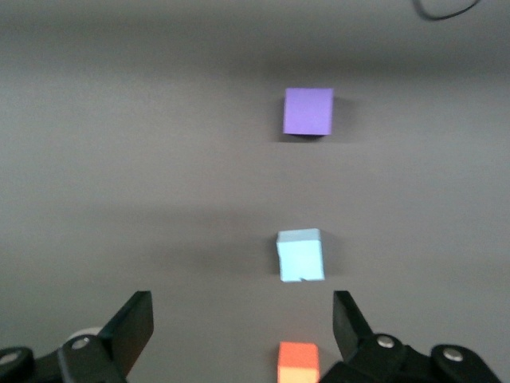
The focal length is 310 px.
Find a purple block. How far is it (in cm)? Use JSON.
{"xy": [308, 105], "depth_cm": 41.4}
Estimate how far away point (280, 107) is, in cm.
47.4
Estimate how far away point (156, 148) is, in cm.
51.1
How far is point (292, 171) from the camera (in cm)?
48.7
